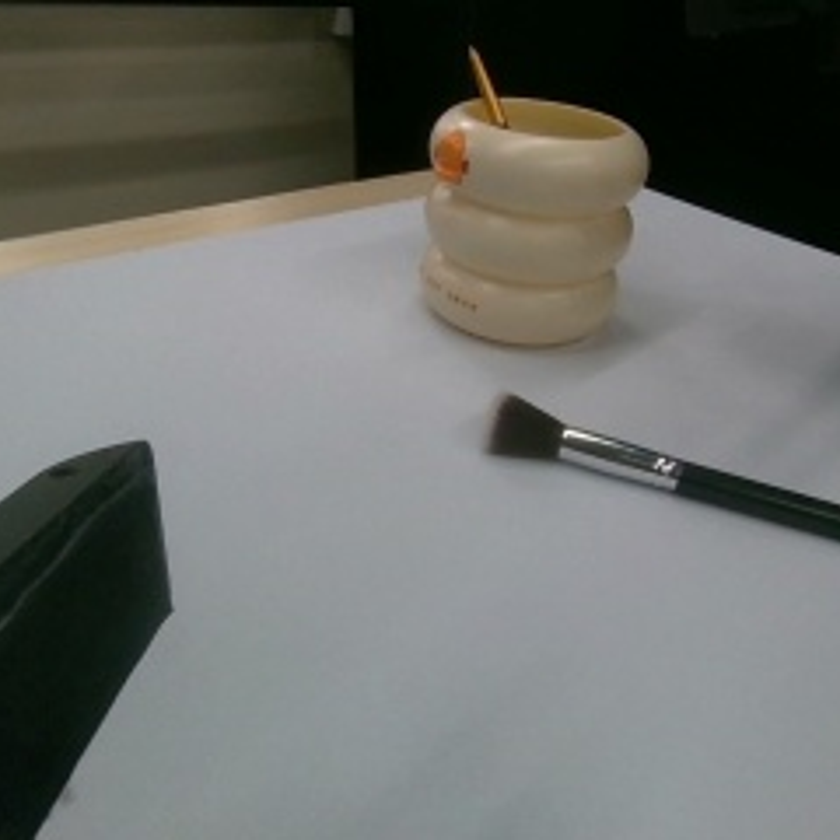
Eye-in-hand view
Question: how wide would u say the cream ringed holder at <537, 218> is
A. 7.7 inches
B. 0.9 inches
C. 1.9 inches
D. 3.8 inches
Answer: D.

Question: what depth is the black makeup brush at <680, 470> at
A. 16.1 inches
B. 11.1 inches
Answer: B.

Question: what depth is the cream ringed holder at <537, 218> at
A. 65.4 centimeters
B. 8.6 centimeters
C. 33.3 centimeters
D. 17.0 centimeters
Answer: C.

